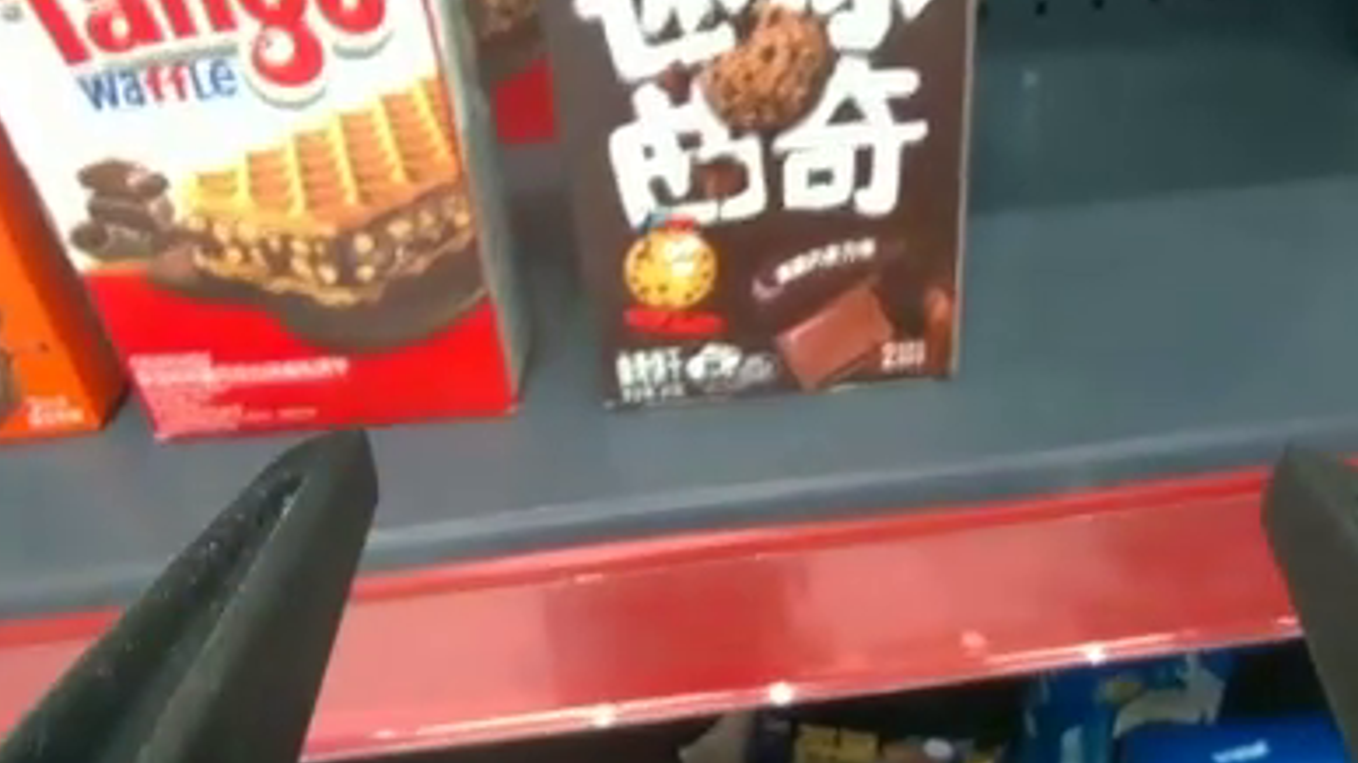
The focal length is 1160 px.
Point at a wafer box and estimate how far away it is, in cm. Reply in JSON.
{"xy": [218, 54], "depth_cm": 23.8}
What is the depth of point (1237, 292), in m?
0.332
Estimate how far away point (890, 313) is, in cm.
28.5
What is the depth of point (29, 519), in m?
0.279
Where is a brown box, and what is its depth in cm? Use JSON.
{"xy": [754, 22], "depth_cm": 23.8}
